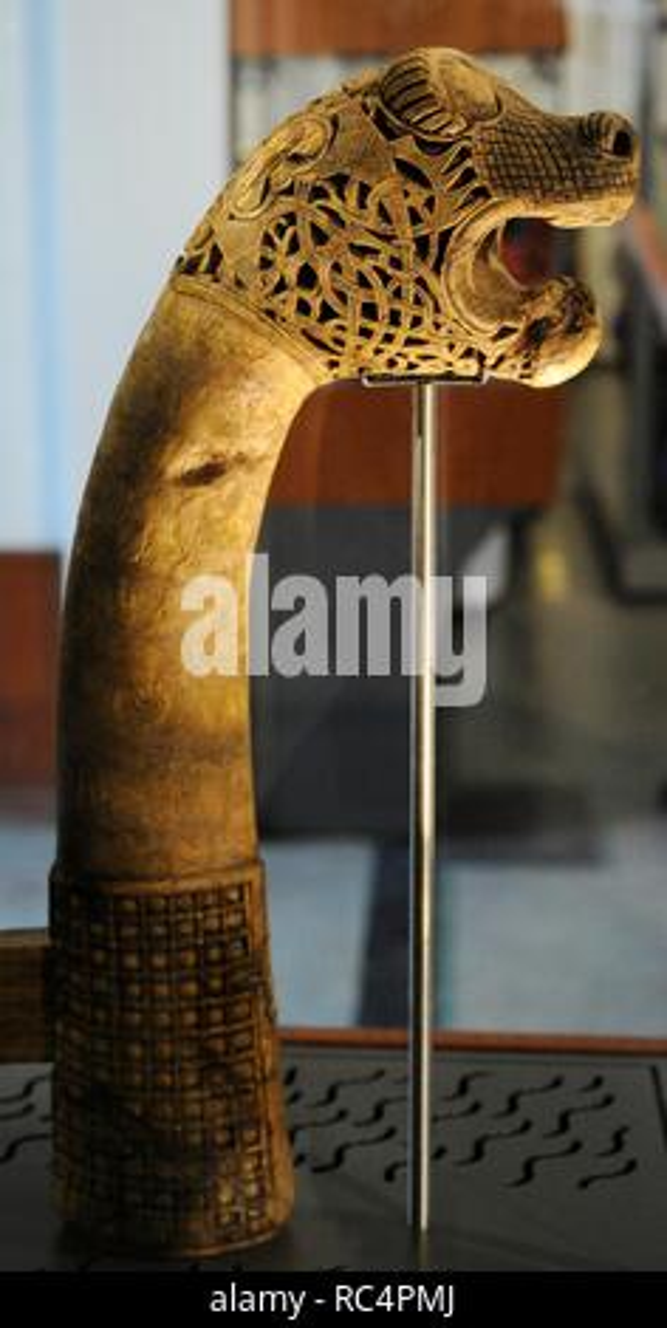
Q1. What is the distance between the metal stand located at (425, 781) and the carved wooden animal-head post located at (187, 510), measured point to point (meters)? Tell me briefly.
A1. Around 0.17m.

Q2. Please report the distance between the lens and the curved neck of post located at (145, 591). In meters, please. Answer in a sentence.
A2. It's roughly 1.43m from the lens.

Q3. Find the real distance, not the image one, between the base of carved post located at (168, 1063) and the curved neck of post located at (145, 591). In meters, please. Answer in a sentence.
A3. It comes to 0.21m.

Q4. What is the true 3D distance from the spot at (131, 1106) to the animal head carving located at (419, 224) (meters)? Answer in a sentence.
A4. I'd say 0.40m.

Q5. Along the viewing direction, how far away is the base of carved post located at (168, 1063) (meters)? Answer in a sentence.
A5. It's roughly 1.45m from the lens.

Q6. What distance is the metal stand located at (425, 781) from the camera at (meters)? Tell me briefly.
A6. Close to 1.48m.

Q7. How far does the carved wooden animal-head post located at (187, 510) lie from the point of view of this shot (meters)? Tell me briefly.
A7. Approximately 1.42m.

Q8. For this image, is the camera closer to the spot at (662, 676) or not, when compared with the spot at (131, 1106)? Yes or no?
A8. no

